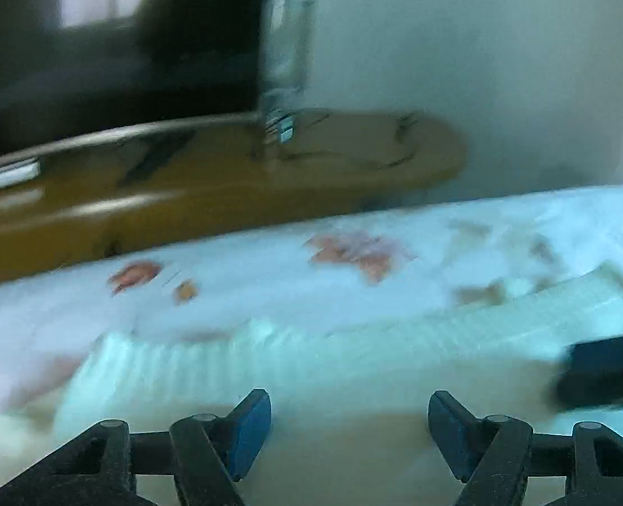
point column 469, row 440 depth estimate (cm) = 9
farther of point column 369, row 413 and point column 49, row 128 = point column 49, row 128
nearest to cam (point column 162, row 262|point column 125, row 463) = point column 125, row 463
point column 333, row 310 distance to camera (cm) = 22
